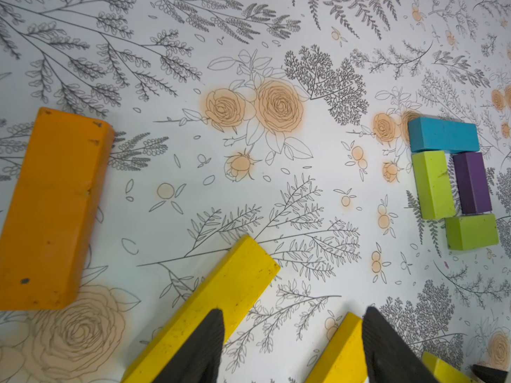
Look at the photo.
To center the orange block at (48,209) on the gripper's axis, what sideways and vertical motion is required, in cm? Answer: Left by 11.5cm and up by 2.8cm
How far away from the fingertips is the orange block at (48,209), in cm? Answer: Approx. 12.2cm
